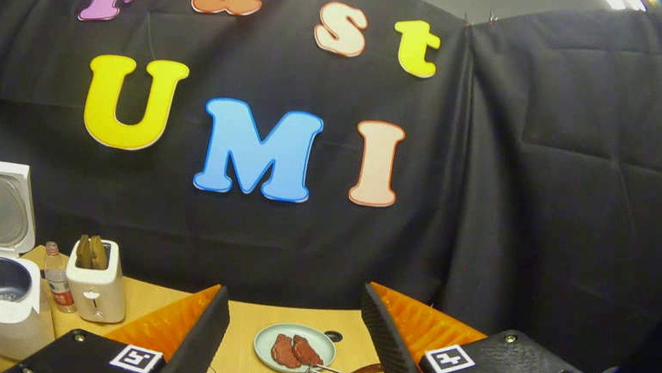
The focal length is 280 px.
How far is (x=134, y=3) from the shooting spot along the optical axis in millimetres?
530

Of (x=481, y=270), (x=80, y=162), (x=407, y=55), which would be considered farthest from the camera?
(x=407, y=55)

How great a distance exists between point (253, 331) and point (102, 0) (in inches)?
50.13

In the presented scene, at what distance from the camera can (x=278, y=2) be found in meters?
0.706

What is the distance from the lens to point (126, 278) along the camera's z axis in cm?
62.6

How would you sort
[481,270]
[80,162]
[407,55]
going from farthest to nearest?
1. [407,55]
2. [481,270]
3. [80,162]

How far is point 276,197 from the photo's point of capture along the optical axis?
802 mm

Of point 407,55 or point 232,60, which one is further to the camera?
point 407,55

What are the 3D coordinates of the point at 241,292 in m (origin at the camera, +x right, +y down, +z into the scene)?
(-0.279, 0.390, 0.808)

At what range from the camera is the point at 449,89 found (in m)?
0.960

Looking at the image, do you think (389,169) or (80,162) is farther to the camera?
(389,169)

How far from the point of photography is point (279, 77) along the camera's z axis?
2.457 feet

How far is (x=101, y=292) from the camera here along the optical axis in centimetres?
38.9

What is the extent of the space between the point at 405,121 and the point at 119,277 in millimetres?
997

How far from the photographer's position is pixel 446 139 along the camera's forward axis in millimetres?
960

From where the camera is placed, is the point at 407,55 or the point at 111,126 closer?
the point at 111,126

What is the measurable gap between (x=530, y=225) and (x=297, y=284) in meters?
0.766

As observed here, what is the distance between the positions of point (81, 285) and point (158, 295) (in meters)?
0.284

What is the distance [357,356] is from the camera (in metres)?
0.597

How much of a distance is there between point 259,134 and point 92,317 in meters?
0.709

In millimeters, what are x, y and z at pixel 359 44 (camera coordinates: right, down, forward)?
(109, -536, 826)

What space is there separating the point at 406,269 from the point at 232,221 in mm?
632

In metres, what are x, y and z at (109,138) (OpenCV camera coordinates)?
(-0.613, -0.148, 0.588)
